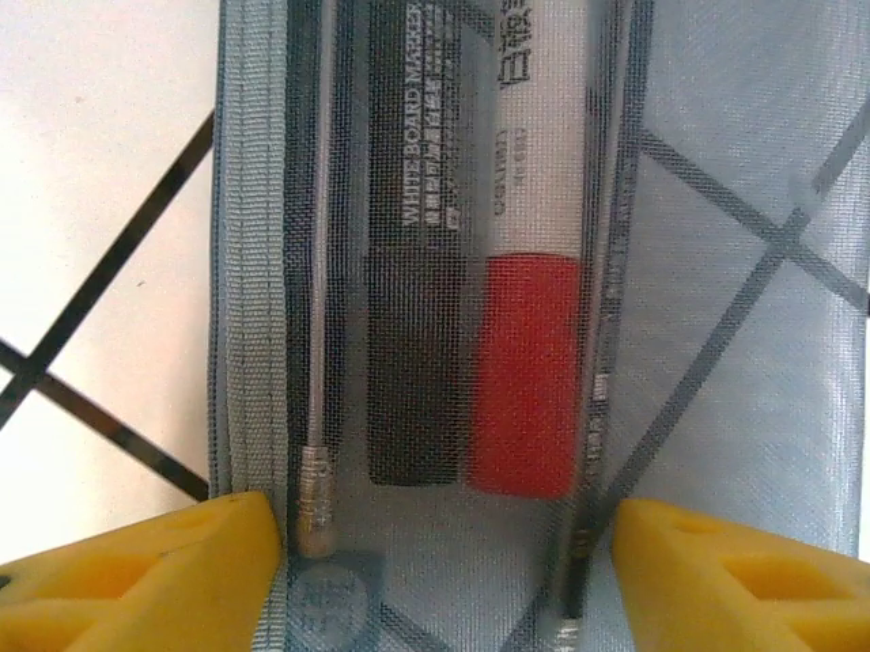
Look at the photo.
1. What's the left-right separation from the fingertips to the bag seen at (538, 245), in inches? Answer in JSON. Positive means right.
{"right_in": 0.6}
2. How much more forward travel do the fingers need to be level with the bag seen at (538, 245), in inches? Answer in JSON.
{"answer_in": 0.7}
